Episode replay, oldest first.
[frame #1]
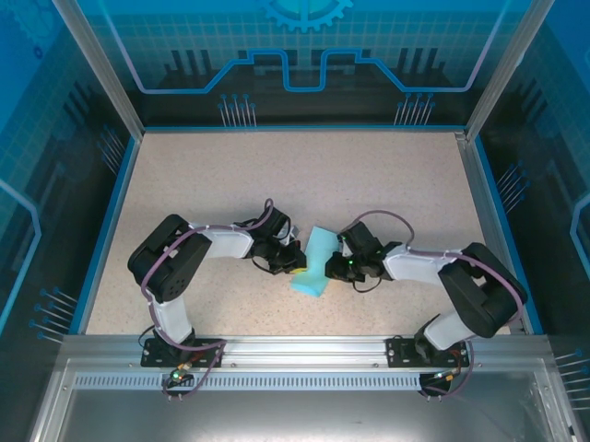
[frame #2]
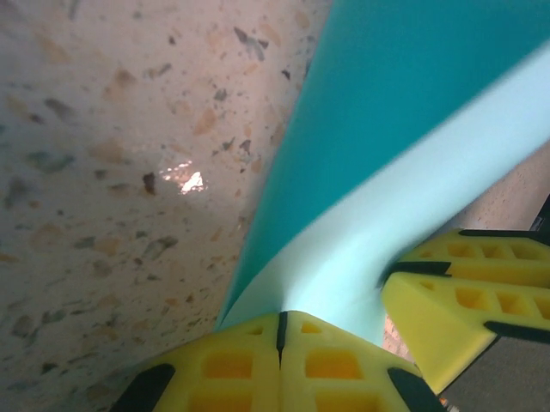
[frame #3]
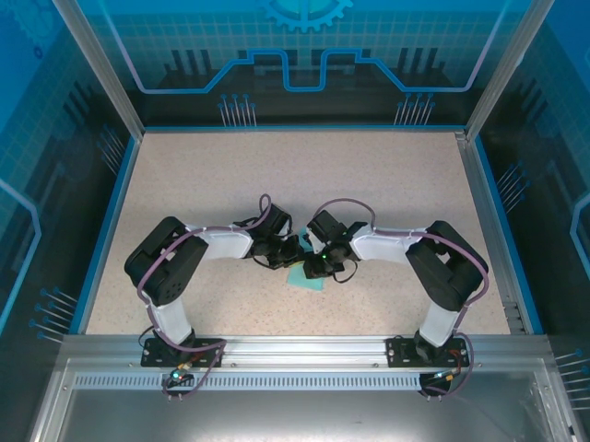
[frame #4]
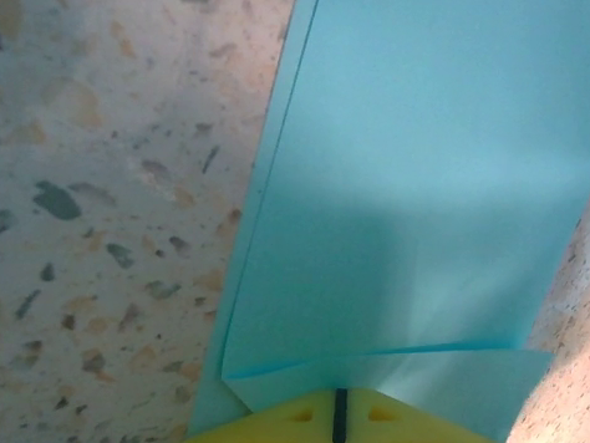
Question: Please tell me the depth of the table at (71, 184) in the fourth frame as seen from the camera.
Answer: 53mm

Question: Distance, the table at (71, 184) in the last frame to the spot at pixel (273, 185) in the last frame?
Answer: 25mm

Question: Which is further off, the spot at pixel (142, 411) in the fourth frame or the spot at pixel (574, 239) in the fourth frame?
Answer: the spot at pixel (574, 239) in the fourth frame

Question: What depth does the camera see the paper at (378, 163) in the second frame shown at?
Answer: 93mm

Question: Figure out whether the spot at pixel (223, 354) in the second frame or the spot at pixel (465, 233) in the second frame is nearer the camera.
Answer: the spot at pixel (223, 354) in the second frame

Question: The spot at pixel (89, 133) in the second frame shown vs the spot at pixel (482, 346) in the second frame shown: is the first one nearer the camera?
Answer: yes

